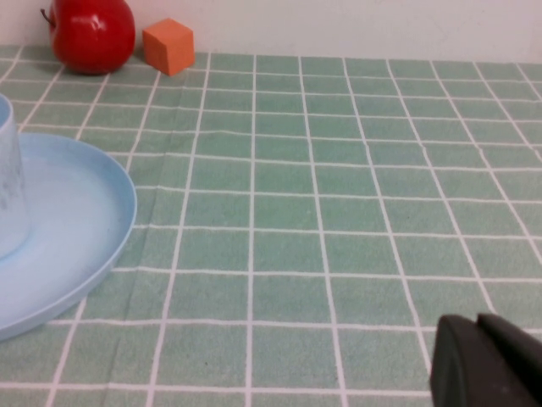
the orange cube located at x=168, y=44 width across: 5.1 centimetres.
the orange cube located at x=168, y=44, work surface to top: 3.7 centimetres.
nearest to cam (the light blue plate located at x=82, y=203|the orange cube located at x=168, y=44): The light blue plate.
